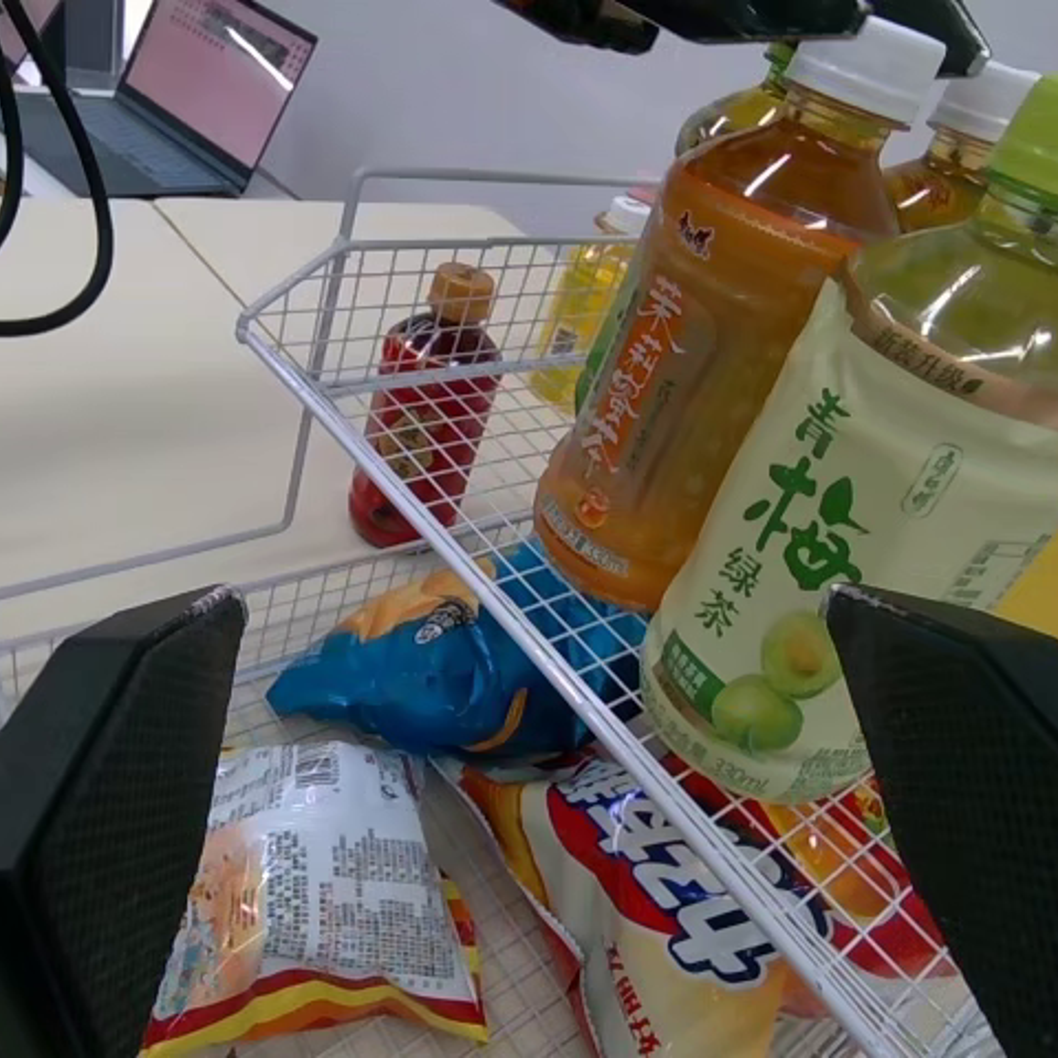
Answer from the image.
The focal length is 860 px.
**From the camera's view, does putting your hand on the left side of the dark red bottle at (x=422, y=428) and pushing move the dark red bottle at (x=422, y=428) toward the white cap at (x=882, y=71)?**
yes

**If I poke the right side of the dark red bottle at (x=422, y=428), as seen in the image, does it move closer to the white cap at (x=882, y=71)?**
no

